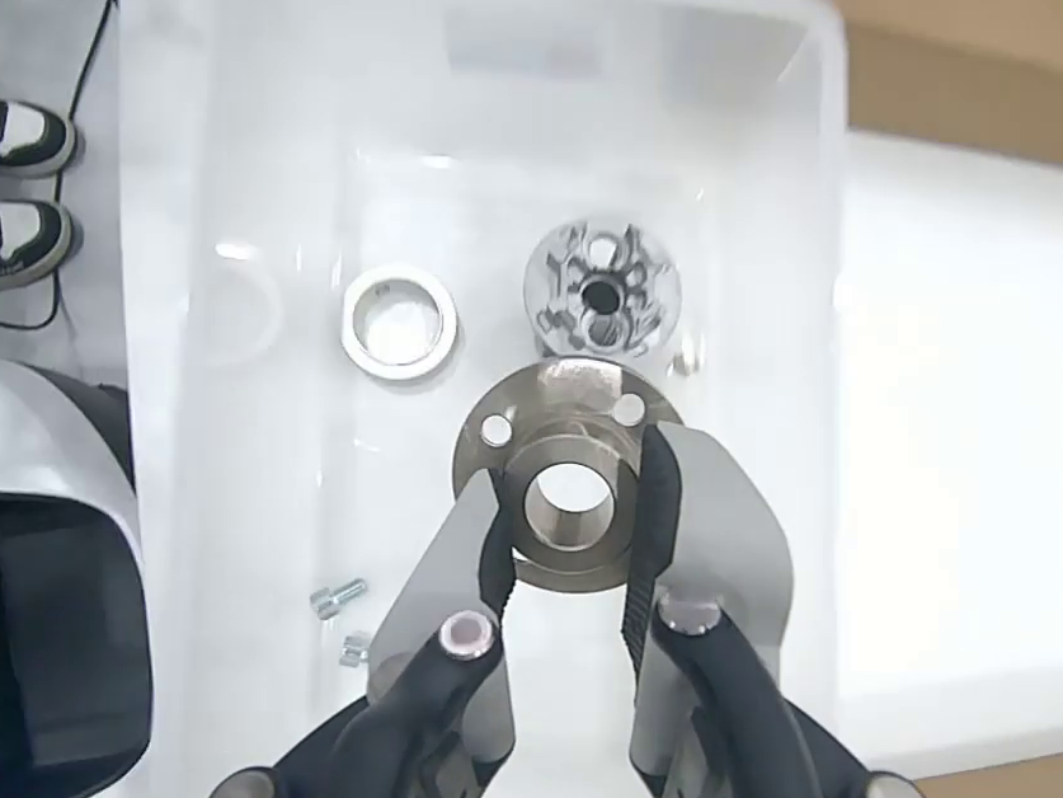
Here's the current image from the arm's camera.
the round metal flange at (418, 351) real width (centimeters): 4.8
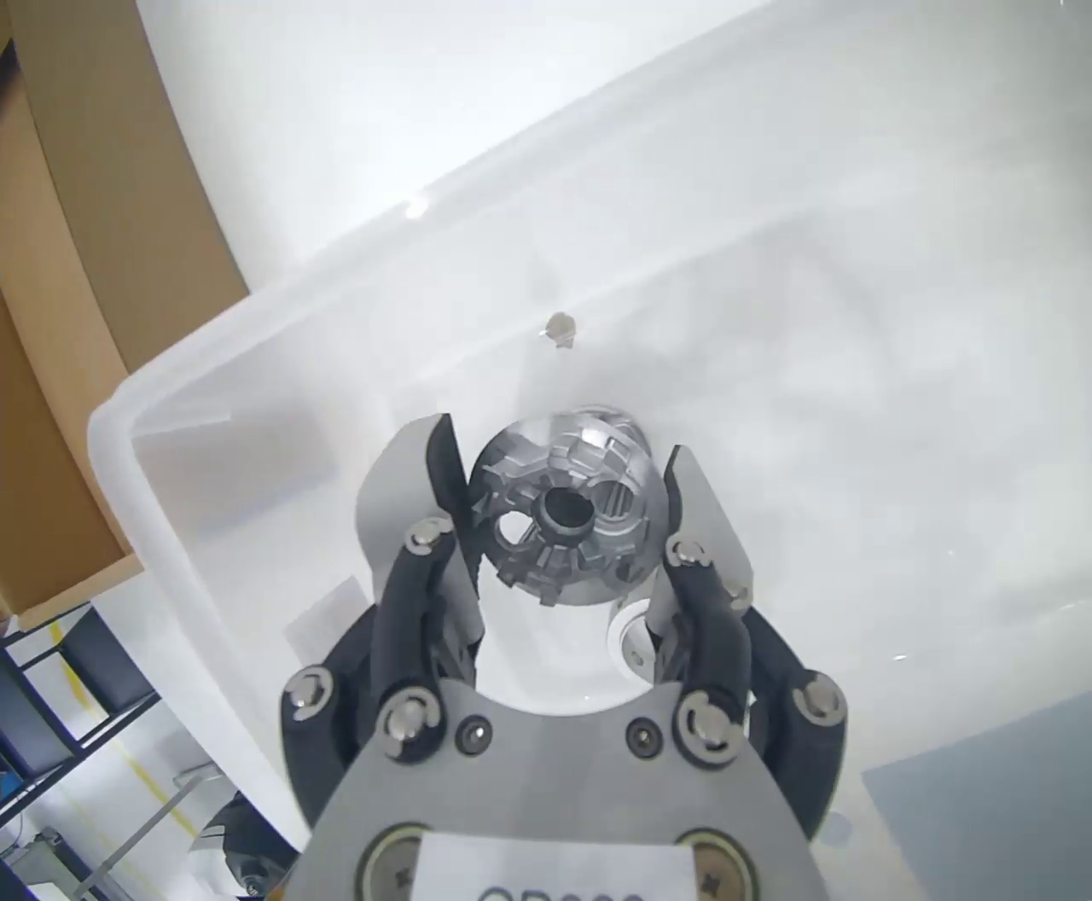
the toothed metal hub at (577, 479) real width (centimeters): 5.2
